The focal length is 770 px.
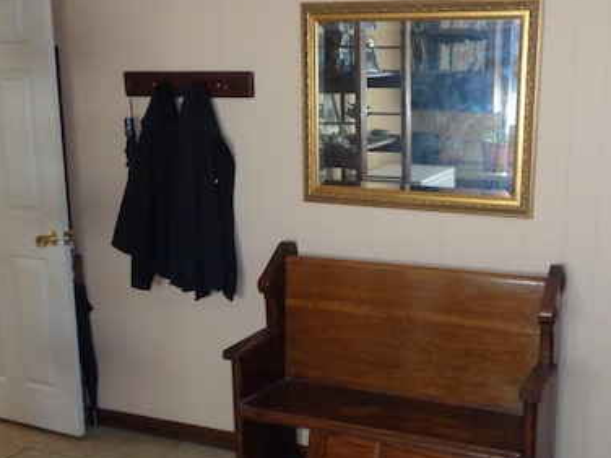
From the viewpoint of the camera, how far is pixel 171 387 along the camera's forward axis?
3.48 meters

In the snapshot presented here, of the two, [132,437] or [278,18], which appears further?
[132,437]

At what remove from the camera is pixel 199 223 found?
307 centimetres

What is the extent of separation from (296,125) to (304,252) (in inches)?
19.4

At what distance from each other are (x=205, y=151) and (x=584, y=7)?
4.84 feet

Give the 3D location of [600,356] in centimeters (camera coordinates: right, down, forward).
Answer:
(103, 44, 259)

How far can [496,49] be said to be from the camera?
8.41 feet

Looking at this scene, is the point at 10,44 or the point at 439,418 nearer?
the point at 439,418

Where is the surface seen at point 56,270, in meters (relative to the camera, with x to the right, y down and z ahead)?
(-1.04, 0.18, 3.37)

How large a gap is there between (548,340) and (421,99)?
0.94 m

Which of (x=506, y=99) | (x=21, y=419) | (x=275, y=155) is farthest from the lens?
(x=21, y=419)

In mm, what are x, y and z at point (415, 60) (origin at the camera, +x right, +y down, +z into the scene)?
(388, -592, 2705)

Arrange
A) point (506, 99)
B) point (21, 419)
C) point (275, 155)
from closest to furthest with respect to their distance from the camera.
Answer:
point (506, 99)
point (275, 155)
point (21, 419)

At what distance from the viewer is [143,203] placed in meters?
3.13

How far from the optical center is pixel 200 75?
3.11m

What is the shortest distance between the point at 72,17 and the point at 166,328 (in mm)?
1380

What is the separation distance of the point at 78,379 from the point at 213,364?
0.59 metres

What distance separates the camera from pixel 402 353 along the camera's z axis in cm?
278

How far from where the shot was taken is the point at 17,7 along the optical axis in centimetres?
323

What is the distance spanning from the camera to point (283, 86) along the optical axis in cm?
298

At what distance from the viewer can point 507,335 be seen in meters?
2.59

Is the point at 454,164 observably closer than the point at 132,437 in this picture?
Yes

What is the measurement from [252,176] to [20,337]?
1326 millimetres
